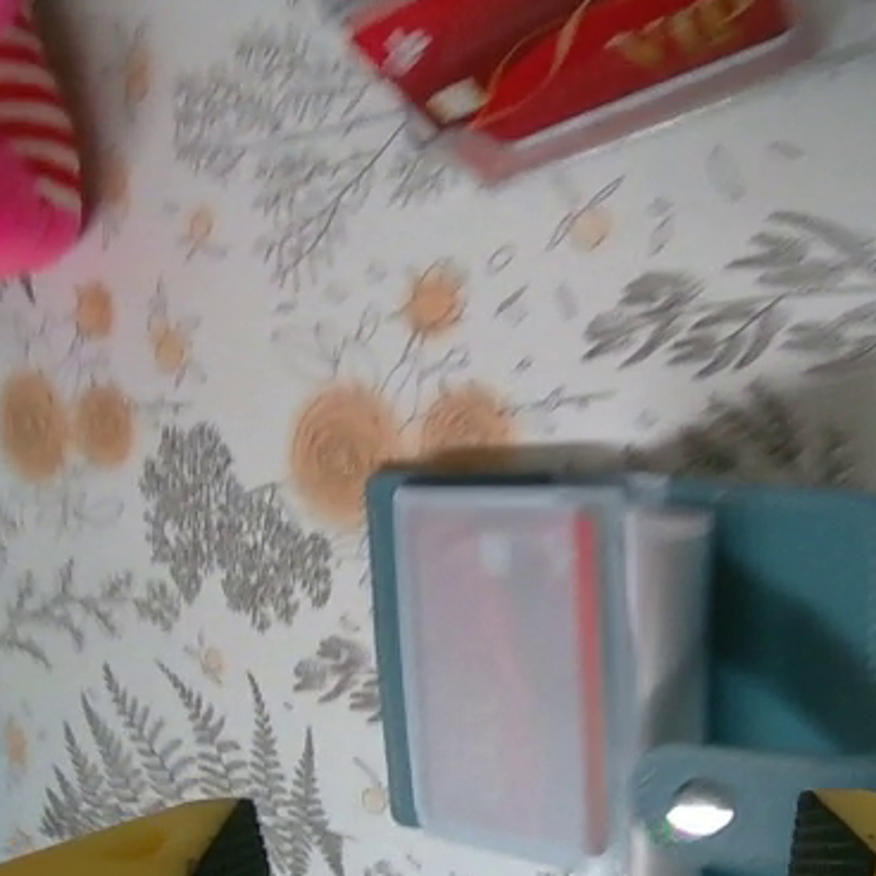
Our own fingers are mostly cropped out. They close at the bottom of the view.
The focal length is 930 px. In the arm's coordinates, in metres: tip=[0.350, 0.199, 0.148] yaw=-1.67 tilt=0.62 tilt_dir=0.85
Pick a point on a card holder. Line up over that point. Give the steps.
Card holder: pixel (798, 627)
Going straight down, the gripper lands at: (778, 625)
Offset right in the image ≈ 0.004 m
Offset up in the image ≈ 0.000 m
Image right, in the arm's axes = (cos(yaw), sin(yaw)) = (cos(-1.67), sin(-1.67)) = (-0.099, -0.995)
Image up, in the arm's axes = (-sin(yaw), cos(yaw)) = (0.995, -0.099)
Move = offset right × image right + offset up × image up = 0.004 × (-0.099, -0.995) + 0.000 × (0.995, -0.099) = (0.000, -0.004) m
New position = tip + move = (0.350, 0.199) + (0.000, -0.004) = (0.350, 0.195) m
Distance to move = √(0.000² + (-0.004)²) = 0.004 m
Lined up before the move (within 0.02 m)? 0.004 < 0.02, so yes
